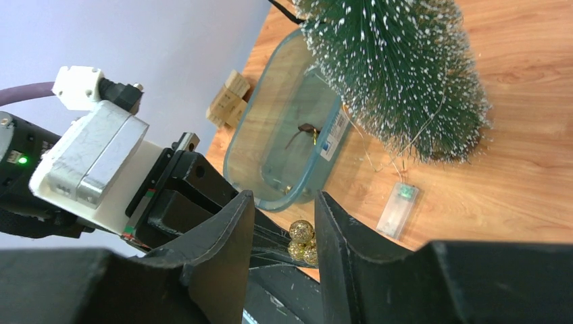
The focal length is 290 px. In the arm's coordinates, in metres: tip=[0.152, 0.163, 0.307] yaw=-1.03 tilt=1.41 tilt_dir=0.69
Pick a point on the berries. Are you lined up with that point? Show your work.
Berries: pixel (302, 239)
Going straight down, the gripper lands at: (446, 260)
Gap right in the image ≈ -0.023 m
Gap up in the image ≈ -0.011 m (measured in the arm's xy plane; from this camera angle, the point appears above the landing spot)
Image right, in the arm's axes = (cos(yaw), sin(yaw)) = (cos(-1.03), sin(-1.03)) = (0.515, -0.857)
Image up, in the arm's axes = (-sin(yaw), cos(yaw)) = (0.857, 0.515)
Move = gap right × image right + gap up × image up = -0.023 × (0.515, -0.857) + (-0.011) × (0.857, 0.515) = (-0.021, 0.014) m
Goal = tip + move = (0.152, 0.163) + (-0.021, 0.014) = (0.131, 0.177) m
Length of the move = √((-0.021)² + 0.014²) = 0.025 m
Lined up (within 0.02 m)? 0.025 ≥ 0.02, so no
